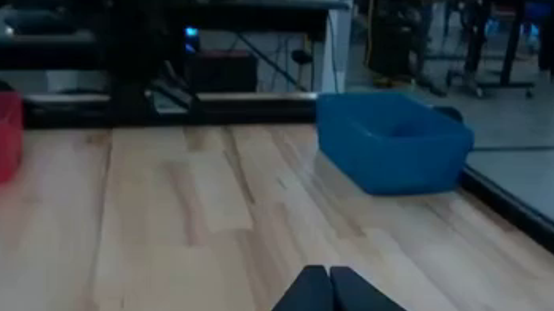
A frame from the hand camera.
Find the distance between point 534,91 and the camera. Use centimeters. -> 468.3 centimeters.
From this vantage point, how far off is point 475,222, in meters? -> 0.494 meters.
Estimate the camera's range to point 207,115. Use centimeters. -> 73.2 centimeters.
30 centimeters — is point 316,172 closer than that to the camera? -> No.
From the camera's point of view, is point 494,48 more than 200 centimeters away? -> Yes.
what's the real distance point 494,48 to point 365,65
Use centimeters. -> 128.1 centimeters.
